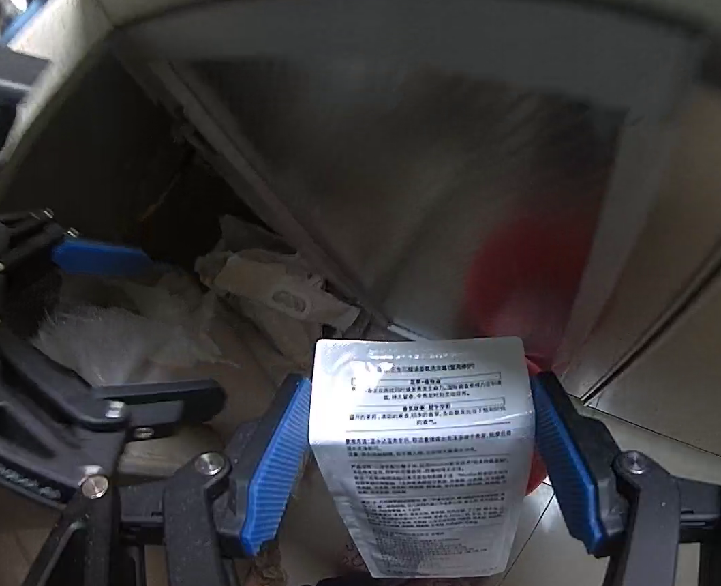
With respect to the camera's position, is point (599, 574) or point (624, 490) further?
point (599, 574)

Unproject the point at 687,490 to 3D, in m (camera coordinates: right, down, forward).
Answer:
(0.066, 0.043, 0.058)

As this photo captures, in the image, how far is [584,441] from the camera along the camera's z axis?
77 millimetres

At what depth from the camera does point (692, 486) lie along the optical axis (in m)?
0.06

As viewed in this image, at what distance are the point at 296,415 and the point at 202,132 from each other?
0.27 meters

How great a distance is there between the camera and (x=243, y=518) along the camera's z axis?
0.07m

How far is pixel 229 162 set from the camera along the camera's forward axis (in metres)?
0.33

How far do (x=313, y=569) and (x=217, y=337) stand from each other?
1.805 ft

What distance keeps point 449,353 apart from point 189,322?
0.47 meters

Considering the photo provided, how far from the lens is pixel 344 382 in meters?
0.11

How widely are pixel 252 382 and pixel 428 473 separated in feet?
1.71

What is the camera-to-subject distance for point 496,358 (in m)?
0.11

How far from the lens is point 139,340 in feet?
1.33

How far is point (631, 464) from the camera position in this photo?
0.06 meters

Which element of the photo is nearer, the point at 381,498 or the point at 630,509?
the point at 630,509

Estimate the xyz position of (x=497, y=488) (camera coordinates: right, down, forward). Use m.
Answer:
(0.038, 0.057, 0.105)
